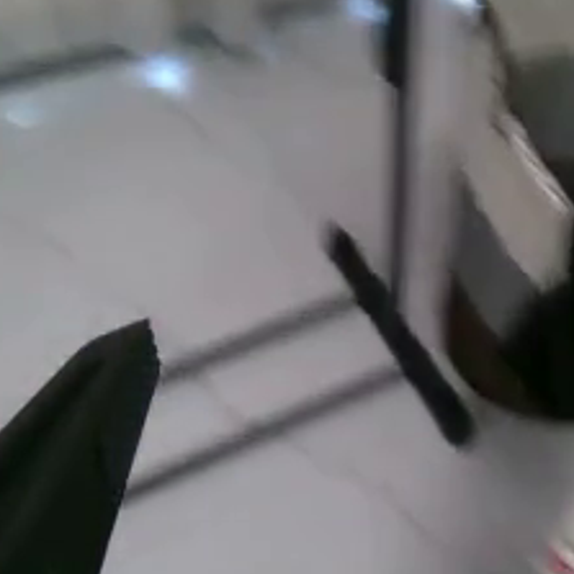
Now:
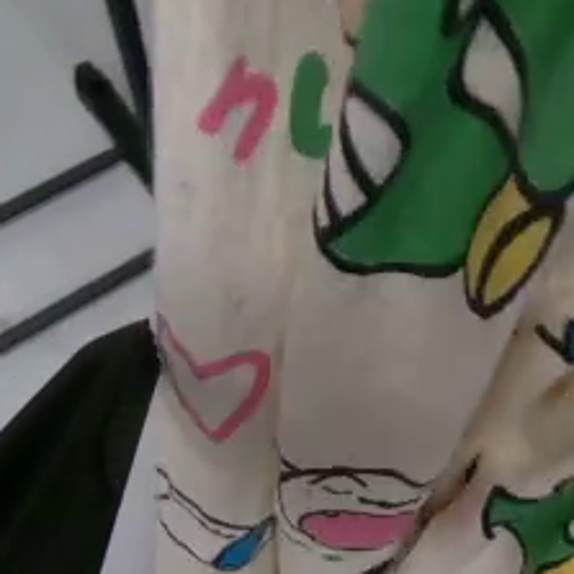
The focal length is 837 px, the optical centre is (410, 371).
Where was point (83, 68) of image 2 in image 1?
[329, 225]
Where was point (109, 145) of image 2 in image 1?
[345, 291]
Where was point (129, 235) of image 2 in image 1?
[358, 363]
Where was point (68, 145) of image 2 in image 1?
[314, 289]
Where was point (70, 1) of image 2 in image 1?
[323, 180]
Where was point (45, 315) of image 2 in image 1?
[286, 420]
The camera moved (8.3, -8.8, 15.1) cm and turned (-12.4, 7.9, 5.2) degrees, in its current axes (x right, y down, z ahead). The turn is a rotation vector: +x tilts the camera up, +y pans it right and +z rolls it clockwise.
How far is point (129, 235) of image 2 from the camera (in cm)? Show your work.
Match in image 1: (358, 363)
Lens distortion: small
With the camera's turn undone = (358, 363) rotated by (12.4, -7.9, -5.2) degrees = (228, 187)
Disparity in x = 228 − 129 = 99 px
Pixels from centre = 228 − 410 = -182 px
Depth = (focal length × move right − pixels from centre × move ahead) ÷ disparity = (837 × 8.3 − (-182) × 15.1) ÷ 99 = (6947.1 − (-2748.2)) ÷ 99 = 9695.3 ÷ 99 = 97.9 cm
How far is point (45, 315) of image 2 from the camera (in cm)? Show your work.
Match in image 1: (286, 420)
Lens distortion: small
With the camera's turn undone = (286, 420) rotated by (12.4, -7.9, -5.2) degrees = (160, 253)
Disparity in x = 160 − 45 = 115 px
Pixels from centre = 160 − 410 = -250 px
Depth = (focal length × move right − pixels from centre × move ahead) ÷ disparity = (837 × 8.3 − (-250) × 15.1) ÷ 115 = (6947.1 − (-3775)) ÷ 115 = 10722.1 ÷ 115 = 93.2 cm
